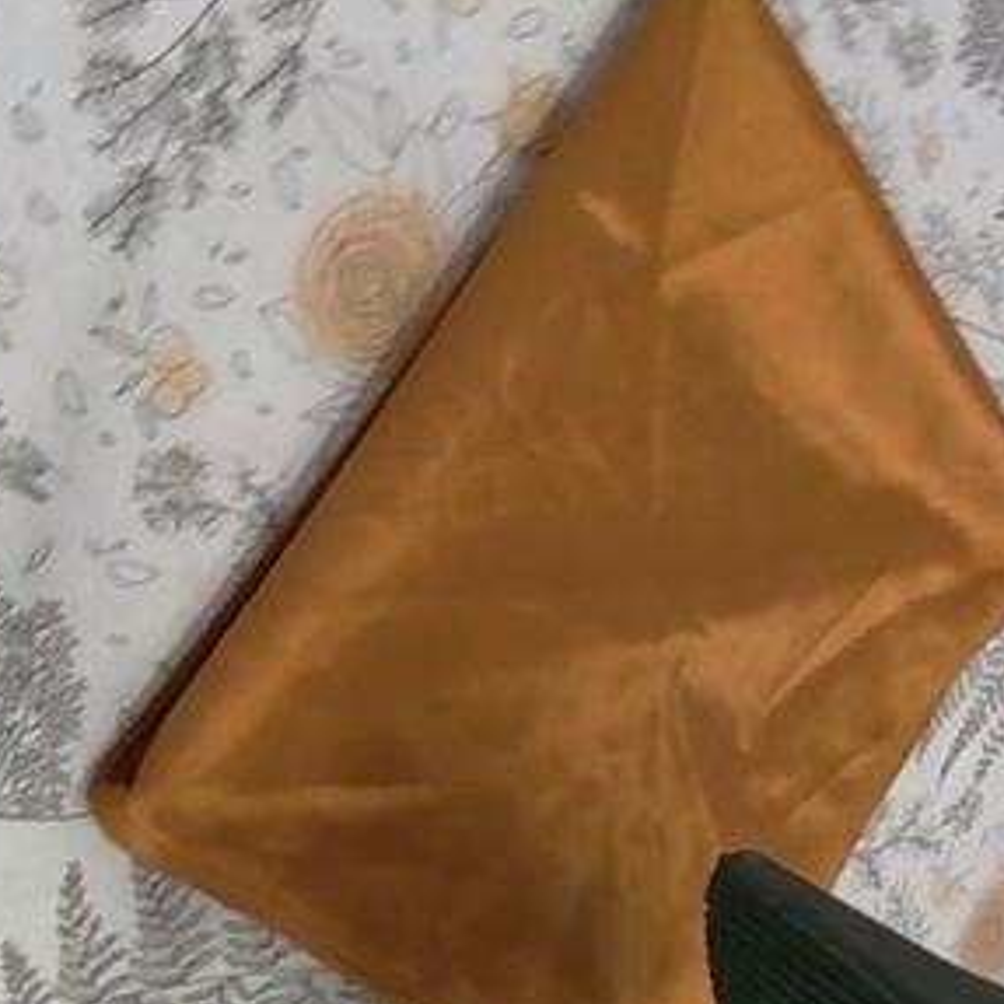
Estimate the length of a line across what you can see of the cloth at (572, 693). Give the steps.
Actual size ≈ 24.0 cm
Edge pixels: (365, 985), (898, 235)
Size in pixels = √((898 - 365)² + (985 - 235)²) = 920 px
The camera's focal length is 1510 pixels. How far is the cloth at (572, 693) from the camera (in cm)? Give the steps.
Distance from the camera = focal length × actual size / size in pixels = 1510 × 24.0 / 920 = 39.4 cm
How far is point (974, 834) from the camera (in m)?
0.519
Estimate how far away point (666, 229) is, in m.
0.353
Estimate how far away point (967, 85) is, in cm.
41.5
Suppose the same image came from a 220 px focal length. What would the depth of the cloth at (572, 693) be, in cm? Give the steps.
Distance from the camera = focal length × actual size / size in pixels = 220 × 24.0 / 920 = 5.7 cm
